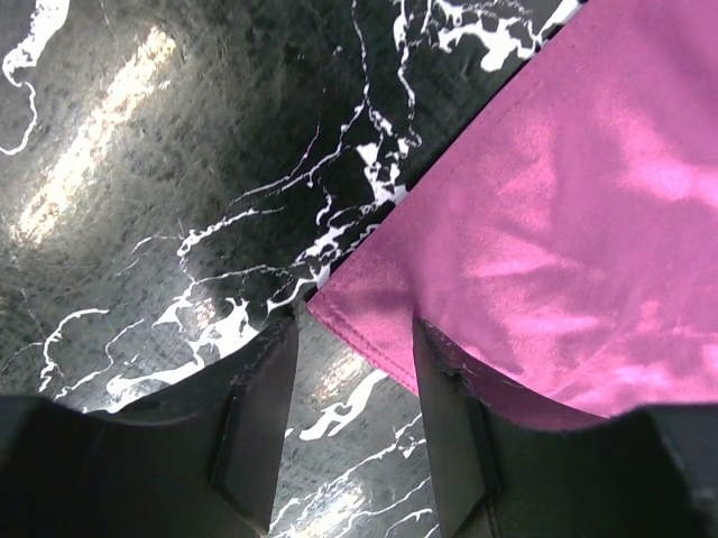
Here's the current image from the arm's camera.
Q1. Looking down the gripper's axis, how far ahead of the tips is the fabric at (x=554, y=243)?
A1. 28 millimeters

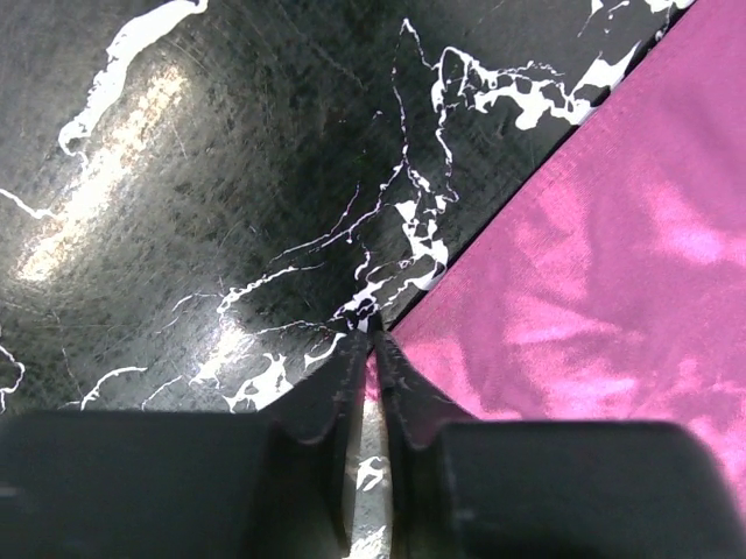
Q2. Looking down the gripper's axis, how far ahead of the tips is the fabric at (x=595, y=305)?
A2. 19 millimeters

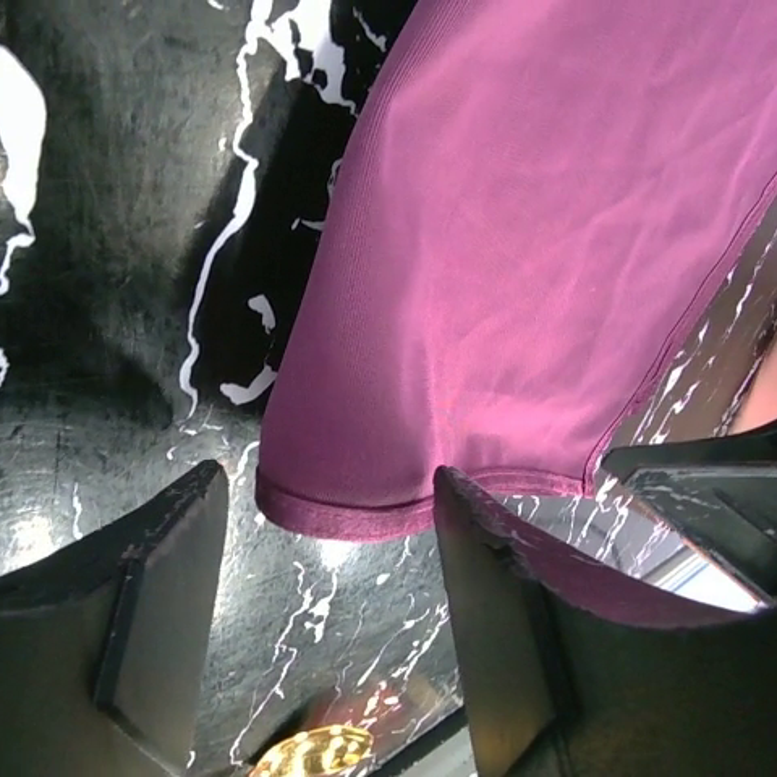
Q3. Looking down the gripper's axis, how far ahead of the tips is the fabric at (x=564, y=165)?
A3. 89 millimeters

